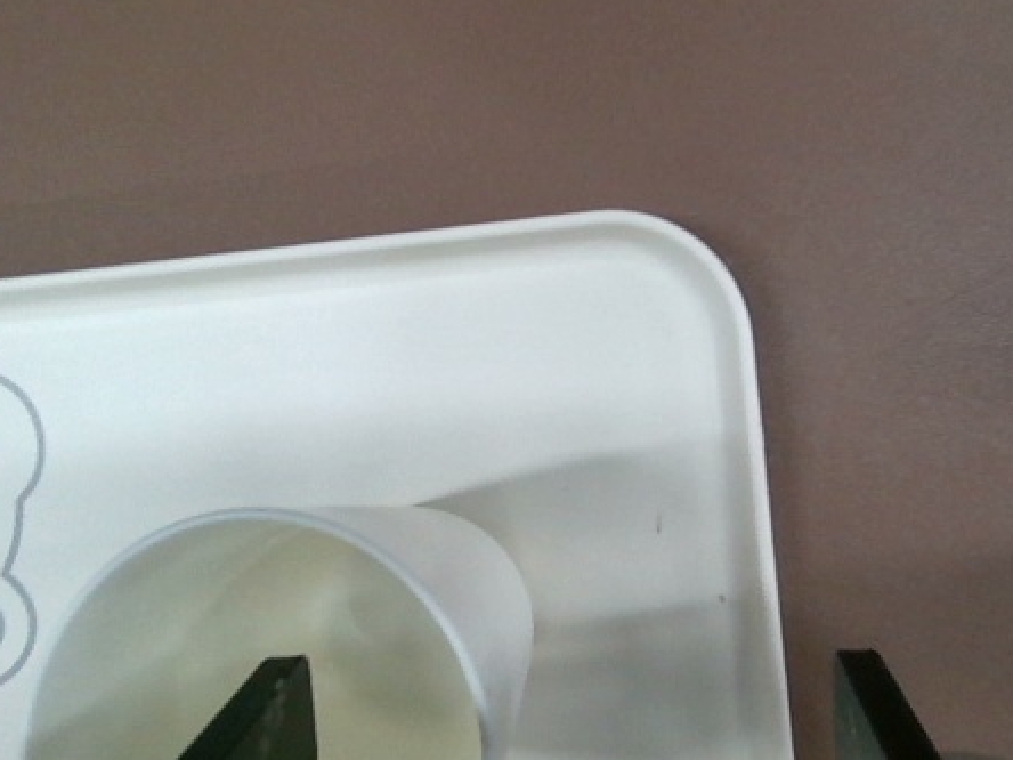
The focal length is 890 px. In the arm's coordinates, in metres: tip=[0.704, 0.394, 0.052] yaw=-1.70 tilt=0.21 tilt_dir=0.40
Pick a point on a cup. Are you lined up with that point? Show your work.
Cup: at (389, 617)
Going straight down, the gripper lands at: (607, 606)
Offset right in the picture ≈ -0.054 m
Offset up in the picture ≈ -0.003 m
Picture right, in the arm's axes = (cos(yaw), sin(yaw)) = (cos(-1.70), sin(-1.70)) = (-0.129, -0.992)
Picture up, in the arm's axes = (-sin(yaw), cos(yaw)) = (0.992, -0.129)
Move = offset right × picture right + offset up × picture up = -0.054 × (-0.129, -0.992) + (-0.003) × (0.992, -0.129) = (0.004, 0.054) m
New position = tip + move = (0.704, 0.394) + (0.004, 0.054) = (0.708, 0.448) m
Length of the move = √(0.004² + 0.054²) = 0.054 m
Lined up (within 0.02 m)? 0.054 ≥ 0.02, so no
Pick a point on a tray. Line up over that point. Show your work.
Tray: at (537, 377)
Going straight down, the gripper lands at: (607, 606)
Offset right in the picture ≈ -0.015 m
Offset up in the picture ≈ 0.055 m
Picture right, in the arm's axes = (cos(yaw), sin(yaw)) = (cos(-1.70), sin(-1.70)) = (-0.129, -0.992)
Picture up, in the arm's axes = (-sin(yaw), cos(yaw)) = (0.992, -0.129)
Move = offset right × picture right + offset up × picture up = -0.015 × (-0.129, -0.992) + 0.055 × (0.992, -0.129) = (0.056, 0.008) m
New position = tip + move = (0.704, 0.394) + (0.056, 0.008) = (0.760, 0.402) m
Length of the move = √(0.056² + 0.008²) = 0.057 m
Already lined up (within 0.02 m)? 0.057 ≥ 0.02, so no
